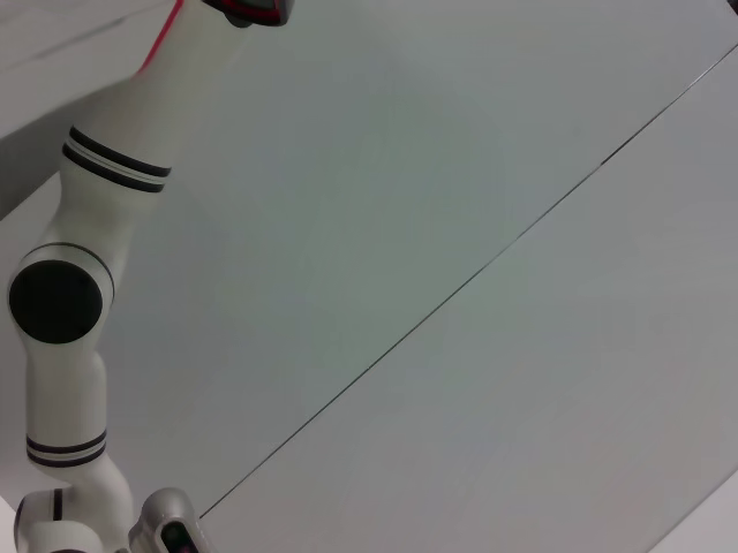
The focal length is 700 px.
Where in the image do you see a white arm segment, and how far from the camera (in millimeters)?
(92, 230), 480 millimeters

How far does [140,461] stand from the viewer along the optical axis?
793 millimetres

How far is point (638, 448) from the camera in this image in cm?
82.9

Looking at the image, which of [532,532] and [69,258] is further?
[532,532]

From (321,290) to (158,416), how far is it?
0.231 meters

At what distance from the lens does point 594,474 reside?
2.714 ft

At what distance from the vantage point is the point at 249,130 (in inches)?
30.51

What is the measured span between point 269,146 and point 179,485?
1.303 ft

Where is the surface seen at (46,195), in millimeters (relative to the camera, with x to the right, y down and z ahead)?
(-356, -90, 761)

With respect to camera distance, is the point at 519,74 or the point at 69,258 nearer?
the point at 69,258

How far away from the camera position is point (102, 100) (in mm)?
456

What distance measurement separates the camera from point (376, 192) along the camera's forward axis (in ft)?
2.597

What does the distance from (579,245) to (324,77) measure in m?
0.348

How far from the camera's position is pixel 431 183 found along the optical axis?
2.610ft

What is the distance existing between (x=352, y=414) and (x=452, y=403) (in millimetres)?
117

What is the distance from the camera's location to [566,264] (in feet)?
2.664

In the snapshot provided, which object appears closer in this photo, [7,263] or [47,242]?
[47,242]

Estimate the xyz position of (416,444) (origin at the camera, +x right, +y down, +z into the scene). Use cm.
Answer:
(4.7, 19.4, 81.5)
